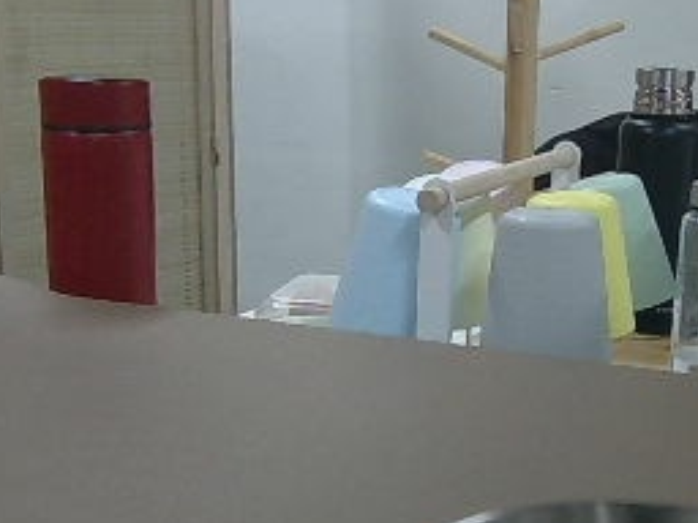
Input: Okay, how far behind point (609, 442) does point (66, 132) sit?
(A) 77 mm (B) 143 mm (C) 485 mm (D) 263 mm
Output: (D)
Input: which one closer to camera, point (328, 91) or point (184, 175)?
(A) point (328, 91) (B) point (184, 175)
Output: (B)
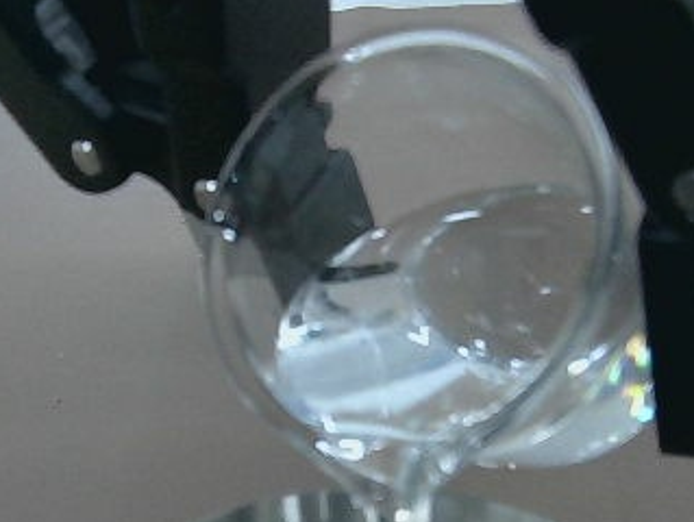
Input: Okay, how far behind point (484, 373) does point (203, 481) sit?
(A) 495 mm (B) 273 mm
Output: (B)
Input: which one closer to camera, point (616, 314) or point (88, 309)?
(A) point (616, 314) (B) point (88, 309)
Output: (A)
